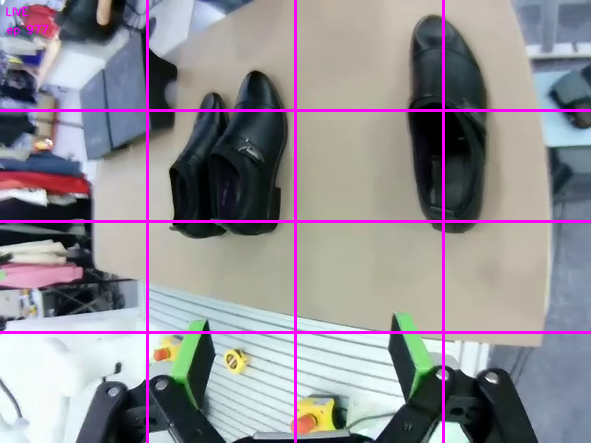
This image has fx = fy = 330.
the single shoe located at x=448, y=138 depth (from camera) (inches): 12.6
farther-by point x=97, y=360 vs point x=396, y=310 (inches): 14.5
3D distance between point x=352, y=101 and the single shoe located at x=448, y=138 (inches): 6.6
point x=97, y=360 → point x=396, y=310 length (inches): 32.4
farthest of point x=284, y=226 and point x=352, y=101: point x=284, y=226
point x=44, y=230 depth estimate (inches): 59.7
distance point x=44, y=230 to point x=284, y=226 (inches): 67.3
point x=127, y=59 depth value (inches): 26.0
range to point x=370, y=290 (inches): 17.0
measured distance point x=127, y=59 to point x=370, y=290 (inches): 28.8
